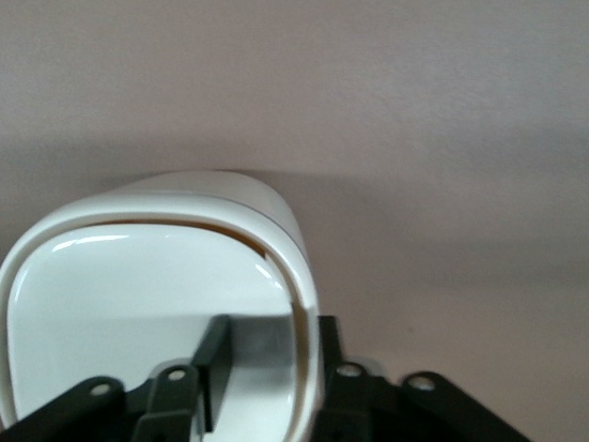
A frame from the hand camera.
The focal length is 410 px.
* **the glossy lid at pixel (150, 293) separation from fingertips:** 5 cm
